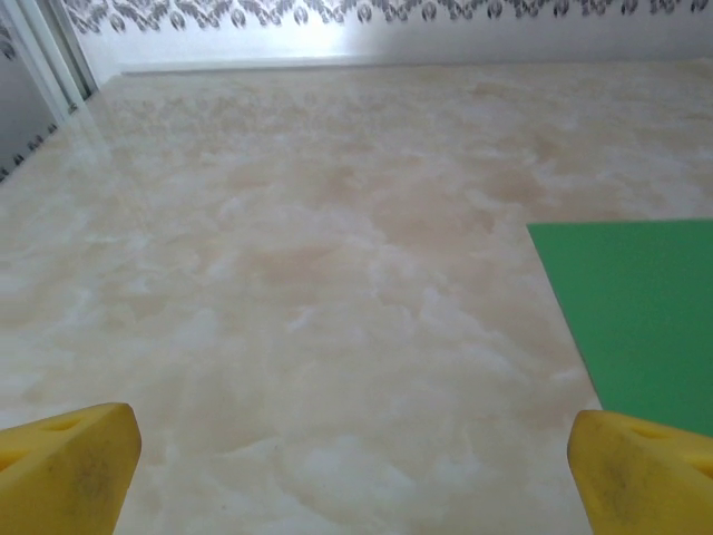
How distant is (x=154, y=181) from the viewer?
0.988ft

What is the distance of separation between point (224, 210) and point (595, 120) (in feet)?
0.926

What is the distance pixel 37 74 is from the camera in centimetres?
41.7

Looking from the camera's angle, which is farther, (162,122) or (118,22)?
(118,22)

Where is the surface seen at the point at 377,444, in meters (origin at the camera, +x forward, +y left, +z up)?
(0.165, -0.011, -0.065)

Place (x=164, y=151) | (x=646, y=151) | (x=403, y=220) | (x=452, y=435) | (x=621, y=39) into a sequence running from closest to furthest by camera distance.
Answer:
1. (x=452, y=435)
2. (x=403, y=220)
3. (x=646, y=151)
4. (x=164, y=151)
5. (x=621, y=39)

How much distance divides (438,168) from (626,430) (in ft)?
0.778

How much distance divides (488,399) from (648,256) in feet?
0.421

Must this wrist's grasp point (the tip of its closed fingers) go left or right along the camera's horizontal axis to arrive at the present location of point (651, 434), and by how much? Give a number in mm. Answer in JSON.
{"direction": "right", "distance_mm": 53}

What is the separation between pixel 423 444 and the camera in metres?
0.164

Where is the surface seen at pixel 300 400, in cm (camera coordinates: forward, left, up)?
(17.9, 2.0, -5.3)

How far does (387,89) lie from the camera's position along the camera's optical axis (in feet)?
1.269

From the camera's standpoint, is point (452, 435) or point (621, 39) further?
point (621, 39)

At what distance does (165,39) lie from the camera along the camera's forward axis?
42.8 cm

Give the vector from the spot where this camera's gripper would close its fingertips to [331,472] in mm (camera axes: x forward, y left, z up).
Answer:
(65, 7, -39)

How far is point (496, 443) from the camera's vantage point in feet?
0.535

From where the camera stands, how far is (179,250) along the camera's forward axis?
0.819ft

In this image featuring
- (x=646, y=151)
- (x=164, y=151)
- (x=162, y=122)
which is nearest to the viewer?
(x=646, y=151)

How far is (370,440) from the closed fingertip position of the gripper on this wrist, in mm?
79

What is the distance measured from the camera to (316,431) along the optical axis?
17.0 centimetres

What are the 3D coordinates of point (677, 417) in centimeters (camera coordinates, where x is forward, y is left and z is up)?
(16.6, -12.6, -5.6)

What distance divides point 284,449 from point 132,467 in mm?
80

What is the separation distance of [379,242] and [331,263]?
0.031 m

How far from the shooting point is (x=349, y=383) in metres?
0.184

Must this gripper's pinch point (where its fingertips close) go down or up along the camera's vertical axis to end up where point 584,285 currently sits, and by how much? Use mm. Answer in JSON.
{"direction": "up", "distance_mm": 27}

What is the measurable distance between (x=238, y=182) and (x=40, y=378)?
0.161m

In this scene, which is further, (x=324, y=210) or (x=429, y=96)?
(x=429, y=96)
